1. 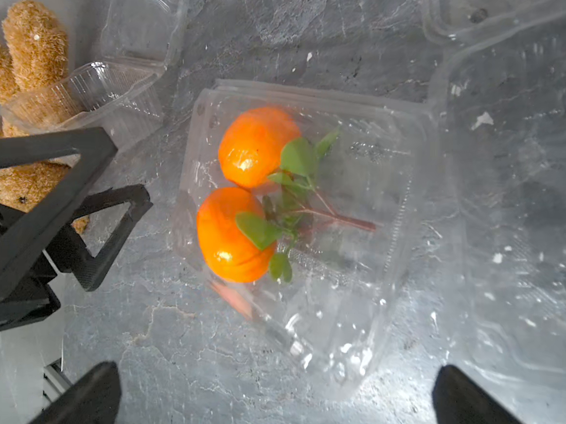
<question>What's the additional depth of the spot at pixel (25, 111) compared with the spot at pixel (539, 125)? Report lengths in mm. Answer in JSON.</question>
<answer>{"answer_mm": 270}</answer>
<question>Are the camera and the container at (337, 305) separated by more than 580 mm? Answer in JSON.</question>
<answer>{"answer": false}</answer>
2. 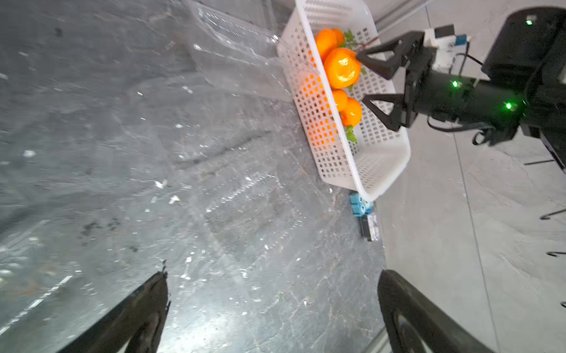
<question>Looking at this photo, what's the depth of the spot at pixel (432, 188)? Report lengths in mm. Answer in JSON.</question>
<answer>{"answer_mm": 557}</answer>
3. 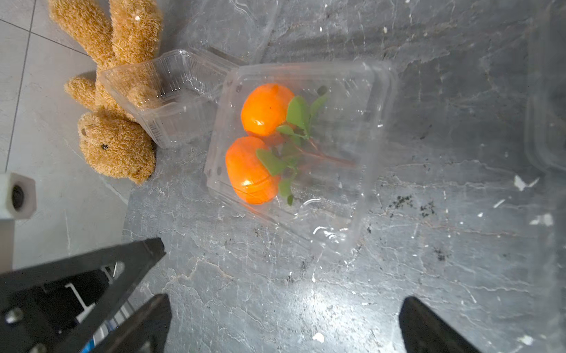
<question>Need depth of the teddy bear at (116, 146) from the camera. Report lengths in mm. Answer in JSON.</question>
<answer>{"answer_mm": 403}</answer>
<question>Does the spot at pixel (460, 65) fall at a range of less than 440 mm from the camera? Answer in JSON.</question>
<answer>{"answer": true}</answer>
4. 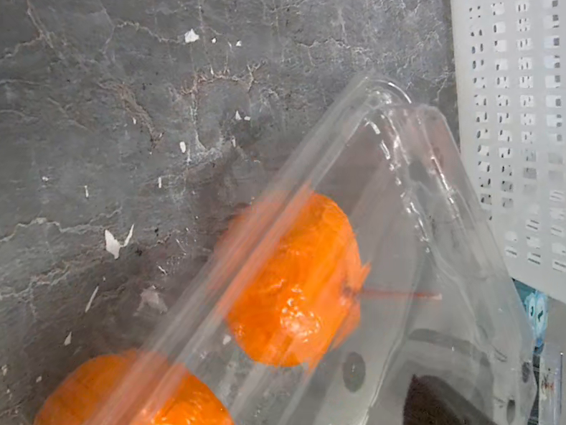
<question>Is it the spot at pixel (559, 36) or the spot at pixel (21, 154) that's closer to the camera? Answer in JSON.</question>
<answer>{"answer": "spot at pixel (21, 154)"}</answer>
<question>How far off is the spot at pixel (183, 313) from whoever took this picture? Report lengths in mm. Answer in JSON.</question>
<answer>{"answer_mm": 182}</answer>
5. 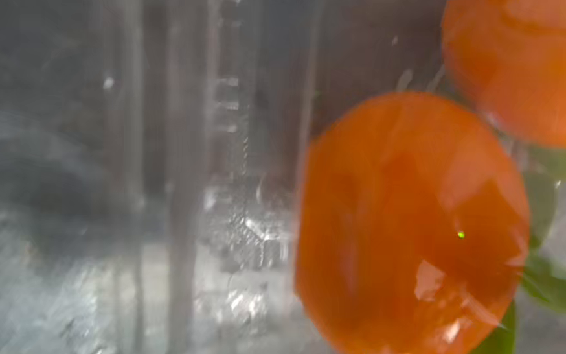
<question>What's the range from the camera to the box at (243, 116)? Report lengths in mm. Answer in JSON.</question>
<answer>{"answer_mm": 124}</answer>
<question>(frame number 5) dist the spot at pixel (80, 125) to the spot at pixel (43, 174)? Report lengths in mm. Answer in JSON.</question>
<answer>{"answer_mm": 14}</answer>
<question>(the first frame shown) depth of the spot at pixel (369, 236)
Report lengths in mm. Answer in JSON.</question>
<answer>{"answer_mm": 225}</answer>
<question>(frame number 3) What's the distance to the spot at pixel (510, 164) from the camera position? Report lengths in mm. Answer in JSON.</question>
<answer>{"answer_mm": 158}</answer>
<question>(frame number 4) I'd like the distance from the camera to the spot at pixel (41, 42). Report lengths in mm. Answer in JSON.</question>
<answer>{"answer_mm": 125}</answer>
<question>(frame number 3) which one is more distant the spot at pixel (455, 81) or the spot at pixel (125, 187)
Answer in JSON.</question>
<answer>{"answer": "spot at pixel (125, 187)"}</answer>
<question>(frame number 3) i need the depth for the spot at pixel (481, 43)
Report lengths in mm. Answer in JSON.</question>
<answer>{"answer_mm": 172}</answer>
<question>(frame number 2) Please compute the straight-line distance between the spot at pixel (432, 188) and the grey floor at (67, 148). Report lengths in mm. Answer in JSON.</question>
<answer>{"answer_mm": 687}</answer>
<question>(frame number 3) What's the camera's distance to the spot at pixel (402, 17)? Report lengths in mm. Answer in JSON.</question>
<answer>{"answer_mm": 206}</answer>
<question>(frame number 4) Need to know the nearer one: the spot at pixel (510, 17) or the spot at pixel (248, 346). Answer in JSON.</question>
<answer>{"answer": "spot at pixel (248, 346)"}</answer>
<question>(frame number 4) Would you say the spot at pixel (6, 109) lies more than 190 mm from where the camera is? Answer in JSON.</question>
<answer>{"answer": false}</answer>
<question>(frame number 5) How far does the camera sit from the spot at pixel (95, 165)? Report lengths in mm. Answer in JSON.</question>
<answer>{"answer_mm": 122}</answer>
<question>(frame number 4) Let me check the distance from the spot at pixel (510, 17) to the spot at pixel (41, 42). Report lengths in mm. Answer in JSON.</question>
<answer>{"answer_mm": 278}</answer>
